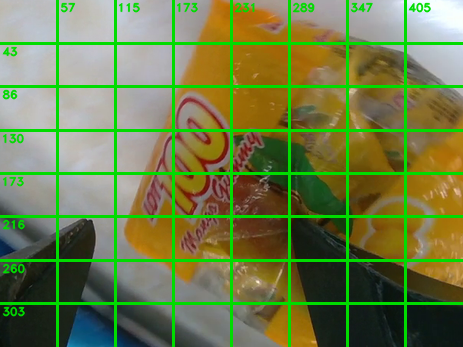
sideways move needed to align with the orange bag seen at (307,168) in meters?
To line the gripper up with the orange bag seen at (307,168), it needs to move 0.043 metres to the right.
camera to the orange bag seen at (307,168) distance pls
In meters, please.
The depth of the orange bag seen at (307,168) is 0.123 metres.
